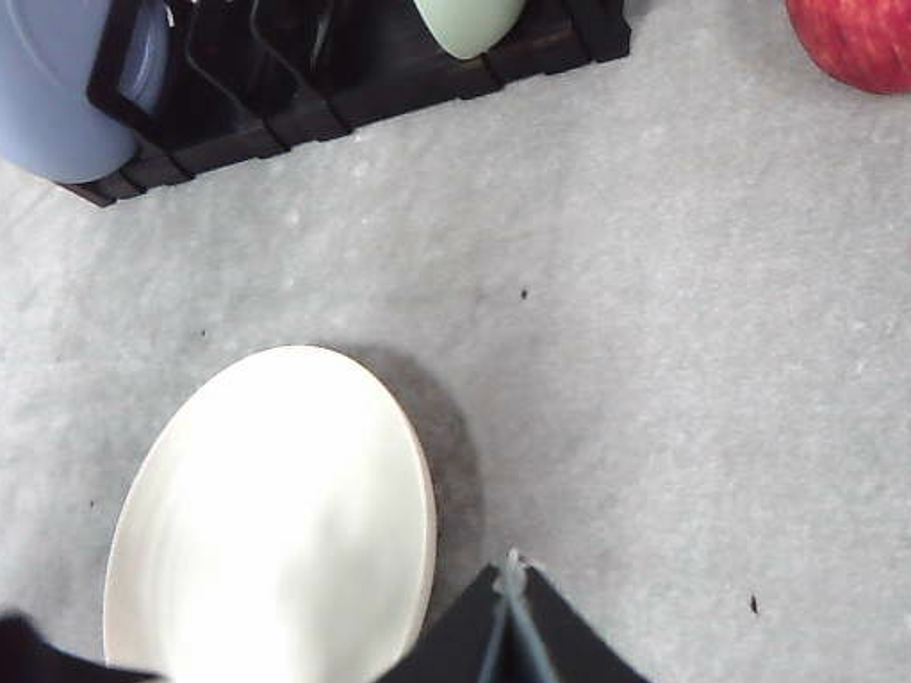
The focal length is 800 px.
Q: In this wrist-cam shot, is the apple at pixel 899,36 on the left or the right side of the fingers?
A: right
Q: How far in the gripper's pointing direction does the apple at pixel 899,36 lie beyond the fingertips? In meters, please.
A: 0.177
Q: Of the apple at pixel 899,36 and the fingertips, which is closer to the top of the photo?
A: the apple at pixel 899,36
